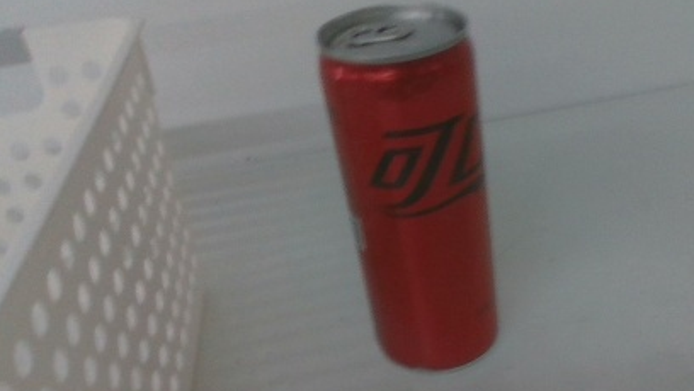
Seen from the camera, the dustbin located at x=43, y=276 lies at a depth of 19.2 centimetres.
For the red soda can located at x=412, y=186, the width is 5.2 centimetres.
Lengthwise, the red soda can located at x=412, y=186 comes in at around 14.8 centimetres.
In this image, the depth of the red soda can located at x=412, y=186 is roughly 27.4 centimetres.
